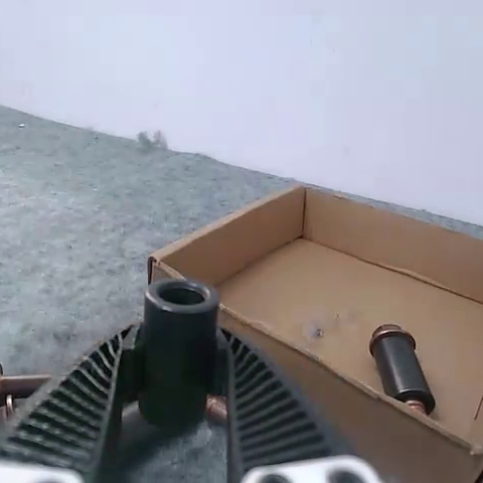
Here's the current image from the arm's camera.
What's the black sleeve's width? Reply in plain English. The black sleeve measures 19 mm across.
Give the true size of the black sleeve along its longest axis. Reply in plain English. End to end, the black sleeve spans about 36 mm.
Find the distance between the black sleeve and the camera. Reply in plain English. The distance from the camera to the black sleeve comes out to 104 mm.
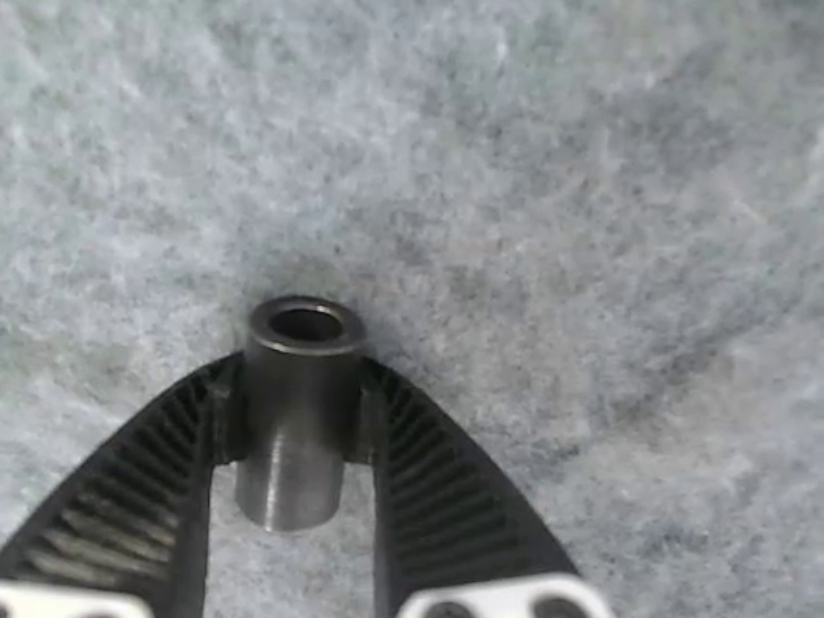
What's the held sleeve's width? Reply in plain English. The held sleeve measures 19 mm across.
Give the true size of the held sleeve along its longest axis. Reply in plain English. End to end, the held sleeve spans about 38 mm.
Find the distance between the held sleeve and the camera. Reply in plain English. The distance from the camera to the held sleeve comes out to 105 mm.
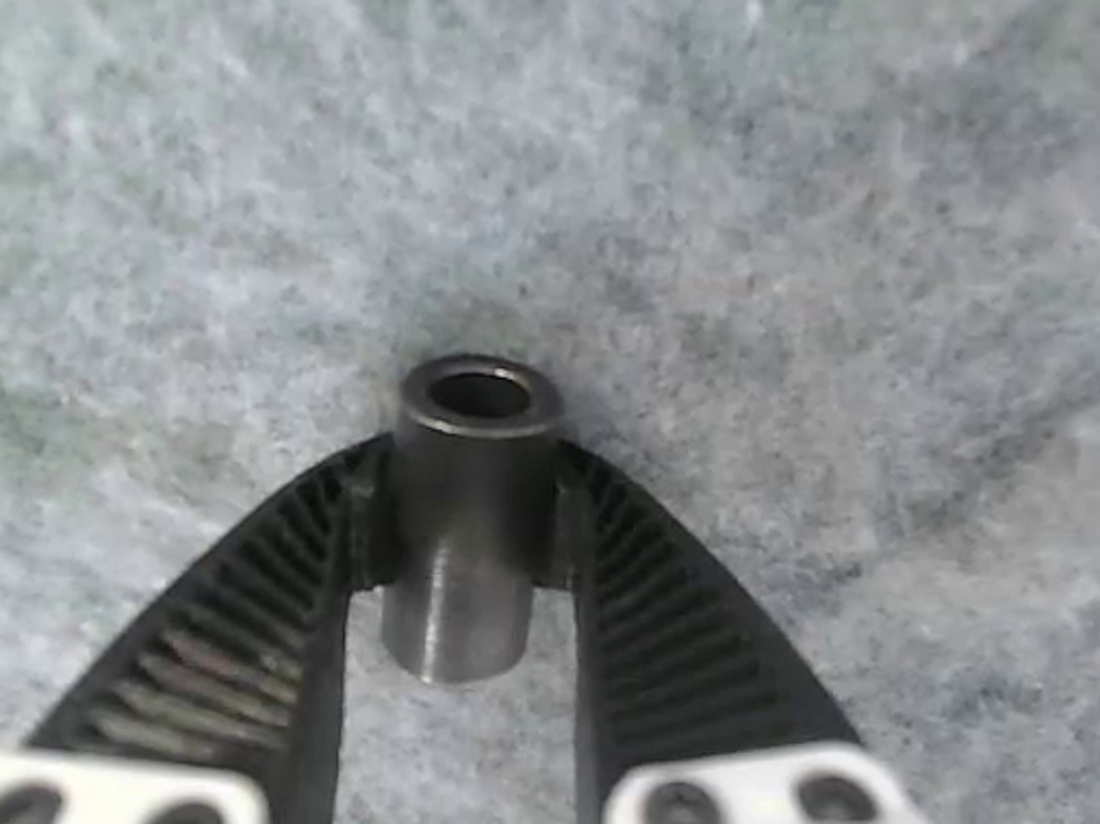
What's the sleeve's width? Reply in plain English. The sleeve measures 19 mm across.
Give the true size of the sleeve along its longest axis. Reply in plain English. End to end, the sleeve spans about 37 mm.
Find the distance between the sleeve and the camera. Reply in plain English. The distance from the camera to the sleeve comes out to 106 mm.
